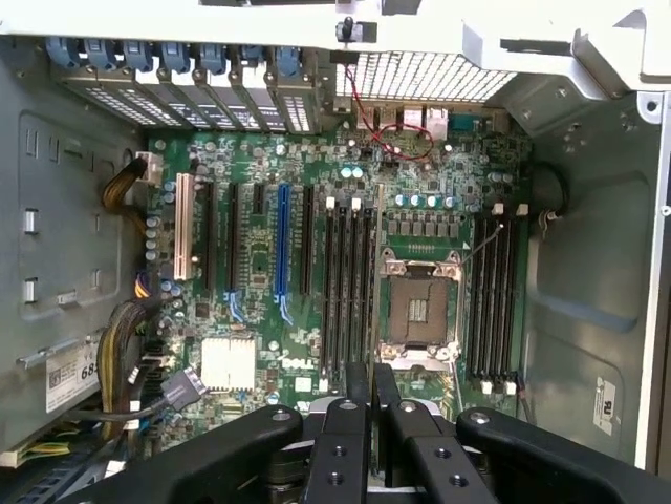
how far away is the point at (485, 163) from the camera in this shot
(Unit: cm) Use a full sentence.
The camera sees the point at (485, 163) at a depth of 34.6 cm.
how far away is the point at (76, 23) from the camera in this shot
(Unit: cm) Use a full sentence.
The camera sees the point at (76, 23) at a depth of 19.0 cm.
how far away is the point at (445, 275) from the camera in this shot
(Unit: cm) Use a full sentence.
The camera sees the point at (445, 275) at a depth of 35.0 cm.
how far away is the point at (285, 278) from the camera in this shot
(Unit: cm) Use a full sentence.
The camera sees the point at (285, 278) at a depth of 34.4 cm.
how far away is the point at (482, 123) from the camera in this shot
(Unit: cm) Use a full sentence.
The camera sees the point at (482, 123) at a depth of 34.4 cm.
